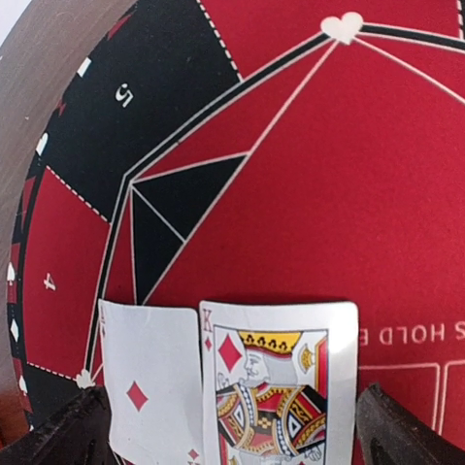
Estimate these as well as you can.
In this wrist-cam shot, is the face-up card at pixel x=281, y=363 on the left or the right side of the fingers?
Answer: Right
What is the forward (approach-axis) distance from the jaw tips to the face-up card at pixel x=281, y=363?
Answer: 1.5 cm
